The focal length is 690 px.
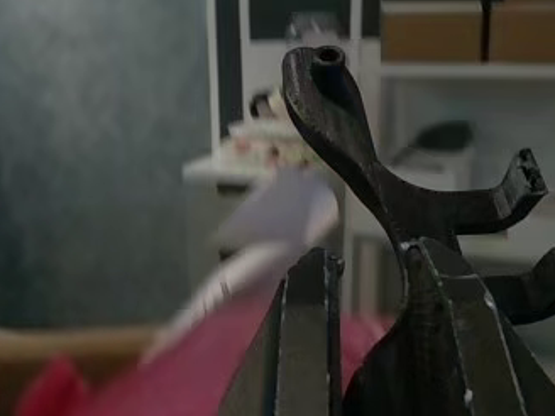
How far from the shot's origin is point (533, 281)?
10.7 cm

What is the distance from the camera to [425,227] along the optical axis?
4.63 inches

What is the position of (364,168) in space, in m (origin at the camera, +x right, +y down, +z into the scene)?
(0.015, -0.007, 0.119)

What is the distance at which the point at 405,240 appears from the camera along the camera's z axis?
4.43 inches

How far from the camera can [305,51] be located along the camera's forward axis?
134mm

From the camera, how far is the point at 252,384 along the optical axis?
78 millimetres

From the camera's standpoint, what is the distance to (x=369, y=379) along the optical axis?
3.66 inches

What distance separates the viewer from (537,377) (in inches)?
2.92

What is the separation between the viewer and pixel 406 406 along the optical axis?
86 mm

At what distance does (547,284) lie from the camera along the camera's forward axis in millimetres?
104
